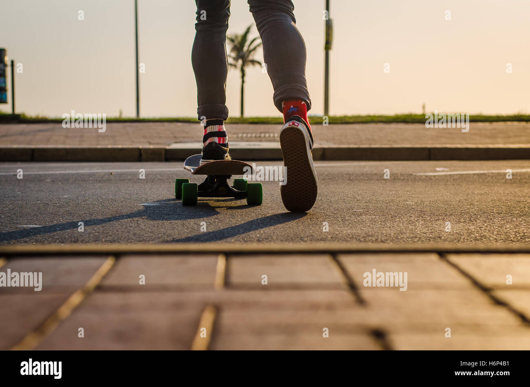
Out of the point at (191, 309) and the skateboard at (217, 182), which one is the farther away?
skateboard at (217, 182)
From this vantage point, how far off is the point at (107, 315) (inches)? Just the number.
51
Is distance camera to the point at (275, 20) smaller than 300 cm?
Yes
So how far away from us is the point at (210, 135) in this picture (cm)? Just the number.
228
